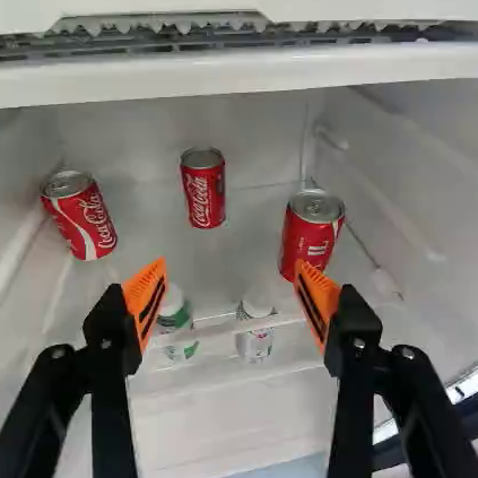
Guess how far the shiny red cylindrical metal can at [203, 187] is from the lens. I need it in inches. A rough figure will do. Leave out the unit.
13

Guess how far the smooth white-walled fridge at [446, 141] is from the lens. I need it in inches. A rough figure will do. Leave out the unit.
9

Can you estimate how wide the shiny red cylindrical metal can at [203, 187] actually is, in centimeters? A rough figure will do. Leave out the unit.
5

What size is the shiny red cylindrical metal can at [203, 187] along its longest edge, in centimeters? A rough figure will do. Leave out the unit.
11

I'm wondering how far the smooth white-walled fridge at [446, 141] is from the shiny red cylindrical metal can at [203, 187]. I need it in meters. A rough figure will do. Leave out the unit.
0.25

